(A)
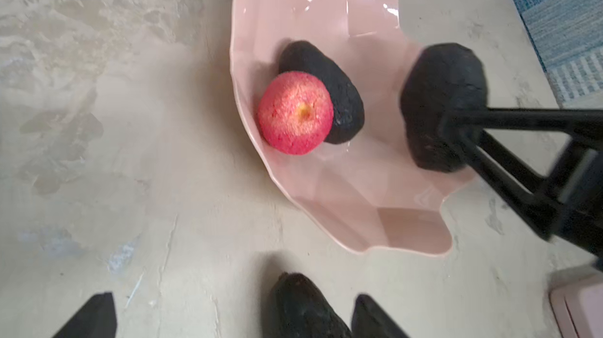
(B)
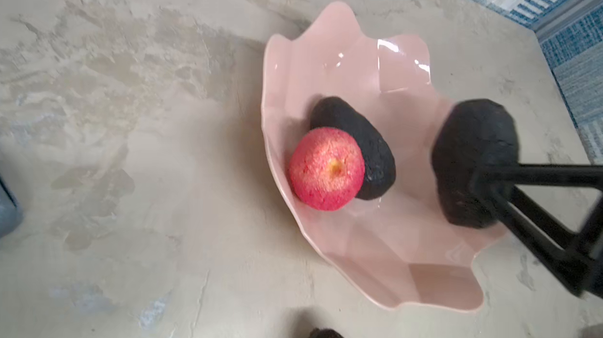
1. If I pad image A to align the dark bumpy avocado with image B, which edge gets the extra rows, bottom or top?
top
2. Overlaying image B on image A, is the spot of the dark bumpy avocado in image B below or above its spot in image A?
below
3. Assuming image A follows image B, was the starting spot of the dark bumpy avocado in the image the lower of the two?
yes
